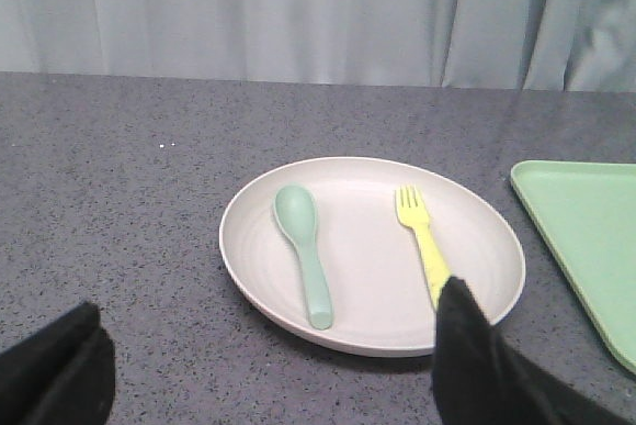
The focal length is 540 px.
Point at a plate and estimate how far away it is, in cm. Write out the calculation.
Location: (384, 312)
Edge pixels: (223, 256), (523, 256)
Span in pixels = 523 - 223 = 300 px
Actual span ≈ 21.5 cm
Depth = focal length * actual span / span in pixels = 540 * 21.5 / 300 = 38.7 cm
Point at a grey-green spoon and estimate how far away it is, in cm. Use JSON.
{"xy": [293, 204], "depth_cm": 44.3}
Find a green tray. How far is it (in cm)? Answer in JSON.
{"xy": [581, 202], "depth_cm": 49.7}
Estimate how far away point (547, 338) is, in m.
0.369
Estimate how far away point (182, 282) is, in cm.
39.9
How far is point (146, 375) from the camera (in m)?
0.332
